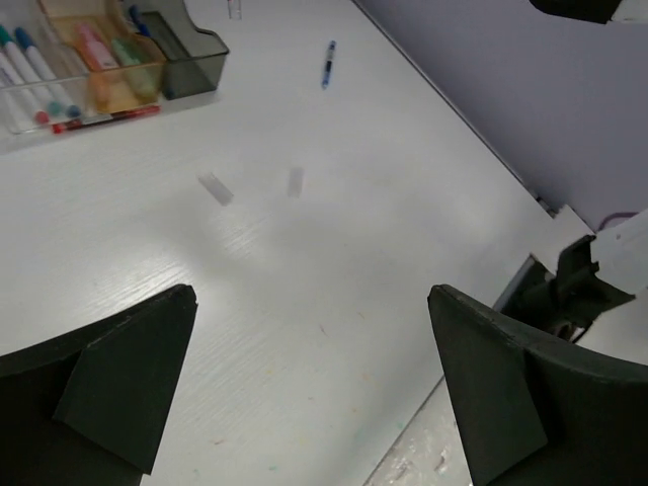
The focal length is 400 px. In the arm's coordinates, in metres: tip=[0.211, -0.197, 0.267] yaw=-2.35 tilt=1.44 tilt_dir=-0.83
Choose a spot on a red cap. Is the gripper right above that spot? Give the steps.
Red cap: at (42, 116)
Spot straight below the gripper: (211, 404)
Error right in the picture ≈ -0.213 m
Error up in the picture ≈ 0.263 m
Picture right, in the arm's axes = (cos(yaw), sin(yaw)) = (cos(-2.35), sin(-2.35)) = (-0.703, -0.711)
Picture up, in the arm's axes = (-sin(yaw), cos(yaw)) = (0.711, -0.703)
Move = error right · picture right + error up · picture up = -0.213 · (-0.703, -0.711) + 0.263 · (0.711, -0.703) = (0.337, -0.033) m
New position = tip + move = (0.211, -0.197) + (0.337, -0.033) = (0.548, -0.230) m
Distance to move = √(0.337² + (-0.033)²) = 0.339 m
Lined up (within 0.02 m)? 0.339 ≥ 0.02, so no
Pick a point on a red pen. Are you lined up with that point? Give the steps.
Red pen: at (77, 124)
Spot straight below the gripper: (211, 404)
Error right in the picture ≈ -0.183 m
Error up in the picture ≈ 0.269 m
Picture right, in the arm's axes = (cos(yaw), sin(yaw)) = (cos(-2.35), sin(-2.35)) = (-0.703, -0.711)
Picture up, in the arm's axes = (-sin(yaw), cos(yaw)) = (0.711, -0.703)
Move = error right · picture right + error up · picture up = -0.183 · (-0.703, -0.711) + 0.269 · (0.711, -0.703) = (0.320, -0.059) m
New position = tip + move = (0.211, -0.197) + (0.320, -0.059) = (0.531, -0.256) m
Distance to move = √(0.320² + (-0.059)²) = 0.325 m
Lined up (within 0.02 m)? 0.325 ≥ 0.02, so no
